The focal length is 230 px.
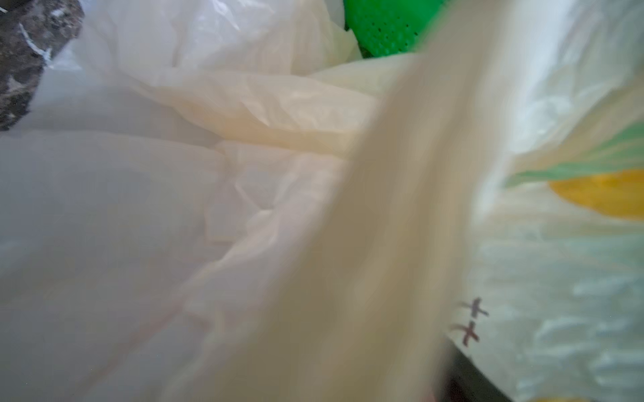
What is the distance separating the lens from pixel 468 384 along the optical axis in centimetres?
5.6
